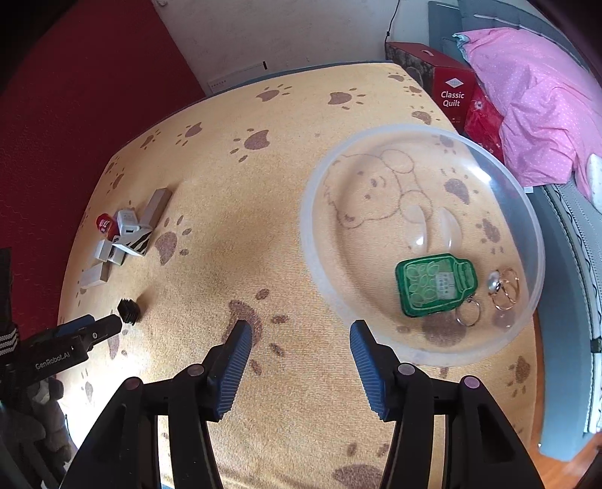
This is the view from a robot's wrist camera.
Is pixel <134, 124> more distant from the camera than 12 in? Yes
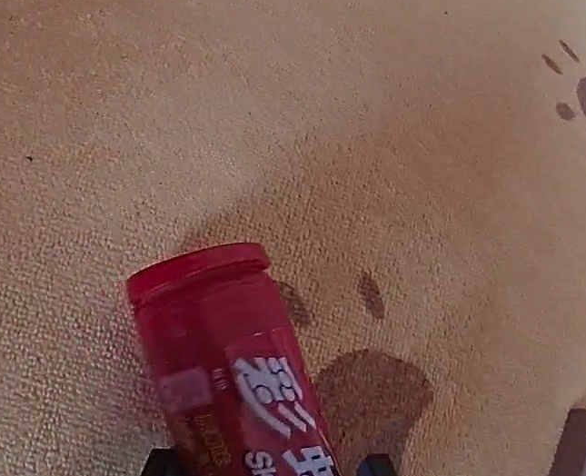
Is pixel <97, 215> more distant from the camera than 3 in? Yes
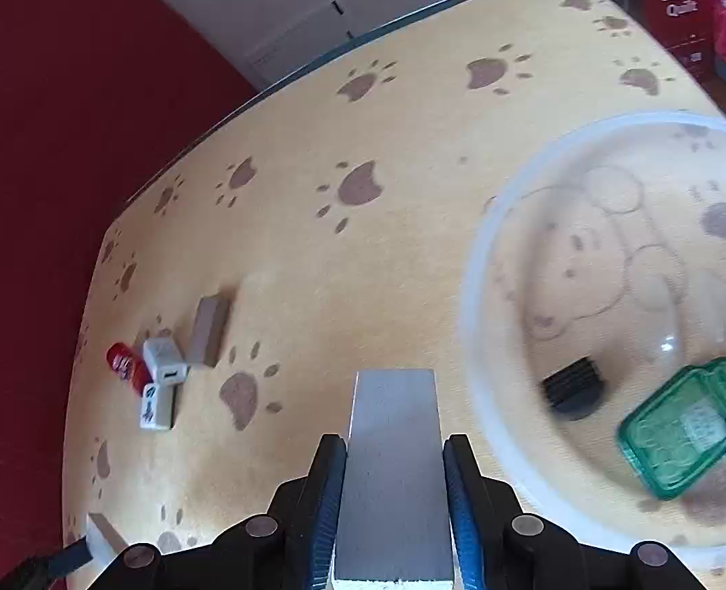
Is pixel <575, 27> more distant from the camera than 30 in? No
